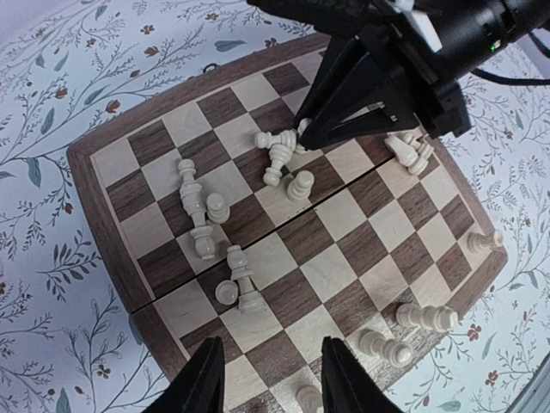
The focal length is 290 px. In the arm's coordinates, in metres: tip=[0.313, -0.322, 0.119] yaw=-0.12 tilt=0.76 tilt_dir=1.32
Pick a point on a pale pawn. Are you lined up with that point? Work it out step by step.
Pale pawn: at (434, 318)
Going straight down, the gripper lands at: (258, 324)
Gap right in the picture ≈ 0.100 m
Gap up in the picture ≈ 0.000 m
Picture right, in the arm's axes = (cos(yaw), sin(yaw)) = (cos(-0.12), sin(-0.12)) = (0.993, -0.120)
Picture up, in the arm's axes = (-sin(yaw), cos(yaw)) = (0.120, 0.993)
Move = gap right × picture right + gap up × picture up = 0.100 × (0.993, -0.120) + 0.000 × (0.120, 0.993) = (0.099, -0.012) m
New position = tip + move = (0.313, -0.322) + (0.099, -0.012) = (0.412, -0.334) m
Length of the move = √(0.099² + (-0.012)²) = 0.100 m
Lined up (within 0.02 m)? 0.100 ≥ 0.02, so no
